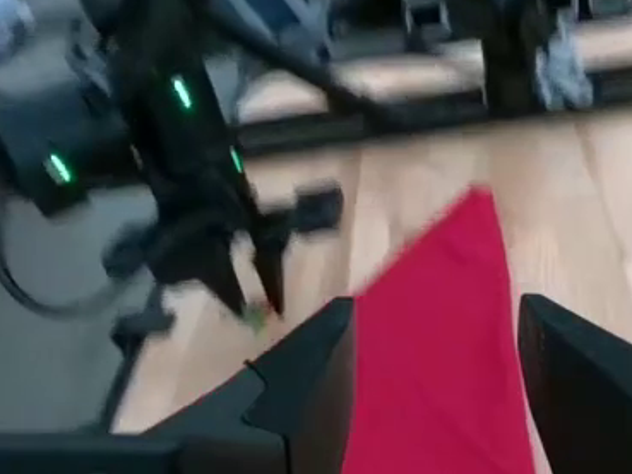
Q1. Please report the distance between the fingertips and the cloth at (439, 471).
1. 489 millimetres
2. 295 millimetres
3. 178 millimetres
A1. 2

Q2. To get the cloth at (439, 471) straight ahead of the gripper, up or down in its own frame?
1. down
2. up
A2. 1

